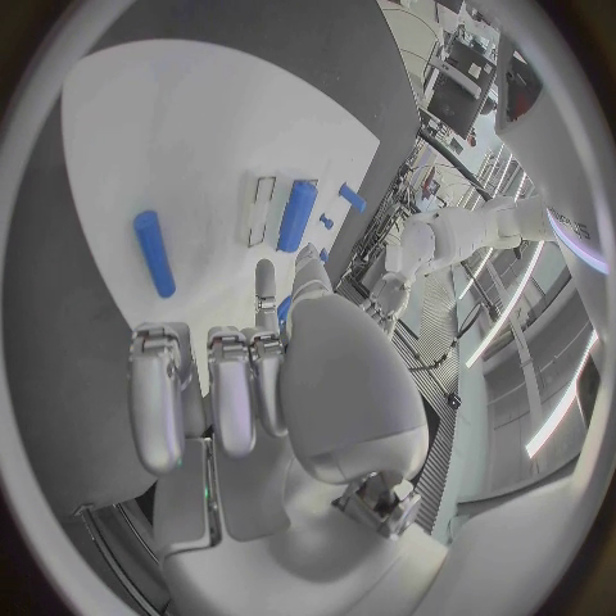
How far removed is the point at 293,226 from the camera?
0.17 meters

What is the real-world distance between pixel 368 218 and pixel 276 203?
559mm

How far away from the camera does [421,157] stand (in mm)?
618

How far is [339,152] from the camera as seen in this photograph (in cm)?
18.2

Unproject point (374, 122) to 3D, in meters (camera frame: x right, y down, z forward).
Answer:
(0.112, -0.232, 0.198)

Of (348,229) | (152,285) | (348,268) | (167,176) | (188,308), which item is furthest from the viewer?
(348,268)

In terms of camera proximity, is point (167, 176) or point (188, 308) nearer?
point (167, 176)

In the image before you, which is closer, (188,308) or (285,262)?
(188,308)

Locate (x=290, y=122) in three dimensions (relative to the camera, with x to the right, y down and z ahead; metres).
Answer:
(-0.009, -0.118, 0.108)

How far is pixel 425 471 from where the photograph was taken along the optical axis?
0.99 meters

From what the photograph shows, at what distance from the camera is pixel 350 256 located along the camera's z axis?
77.5cm

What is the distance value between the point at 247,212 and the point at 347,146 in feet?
0.51

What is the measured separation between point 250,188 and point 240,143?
33 mm

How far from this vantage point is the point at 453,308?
7.039ft

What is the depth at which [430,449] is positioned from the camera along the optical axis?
1046 millimetres

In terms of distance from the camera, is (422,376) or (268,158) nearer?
(268,158)

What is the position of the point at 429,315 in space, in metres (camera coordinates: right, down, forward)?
(1.572, 0.072, 1.815)

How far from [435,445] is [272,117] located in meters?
1.95

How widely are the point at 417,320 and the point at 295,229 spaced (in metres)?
0.83

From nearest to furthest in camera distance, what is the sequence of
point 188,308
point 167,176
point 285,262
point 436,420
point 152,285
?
1. point 167,176
2. point 152,285
3. point 188,308
4. point 285,262
5. point 436,420

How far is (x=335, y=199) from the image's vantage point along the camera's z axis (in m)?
0.25

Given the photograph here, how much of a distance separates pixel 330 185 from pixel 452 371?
246.7 centimetres

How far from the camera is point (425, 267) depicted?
1.020ft
